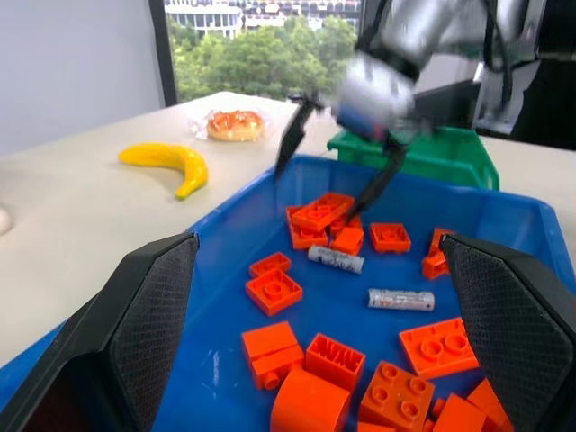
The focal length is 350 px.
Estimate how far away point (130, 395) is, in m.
0.061
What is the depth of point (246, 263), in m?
0.299
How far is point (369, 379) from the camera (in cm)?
21.0
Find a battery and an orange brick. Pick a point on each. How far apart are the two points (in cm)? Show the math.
Battery: at (338, 260), depth ≈ 29.1 cm
Orange brick: at (397, 400), depth ≈ 18.2 cm
Gap across the image ≈ 6.2 cm
Depth gap = 29.1 − 18.2 = 10.9 cm
Straight-line distance = √(gap across the image² + depth gap²) = √(6.2² + 10.9²) = 12.5 cm
